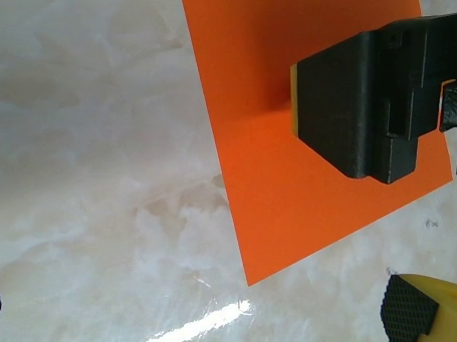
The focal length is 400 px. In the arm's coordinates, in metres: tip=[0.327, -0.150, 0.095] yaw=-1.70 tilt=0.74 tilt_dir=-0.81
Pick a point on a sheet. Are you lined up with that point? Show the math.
Sheet: pixel (275, 32)
Going straight down, the gripper lands at: (92, 244)
Offset right in the picture ≈ 0.098 m
Offset up in the picture ≈ 0.109 m
Picture right, in the arm's axes = (cos(yaw), sin(yaw)) = (cos(-1.70), sin(-1.70)) = (-0.129, -0.992)
Picture up, in the arm's axes = (-sin(yaw), cos(yaw)) = (0.992, -0.129)
Move = offset right × picture right + offset up × picture up = 0.098 × (-0.129, -0.992) + 0.109 × (0.992, -0.129) = (0.095, -0.111) m
New position = tip + move = (0.327, -0.150) + (0.095, -0.111) = (0.422, -0.261) m
Distance to move = √(0.095² + (-0.111)²) = 0.146 m
Lined up (within 0.02 m)? 0.146 ≥ 0.02, so no
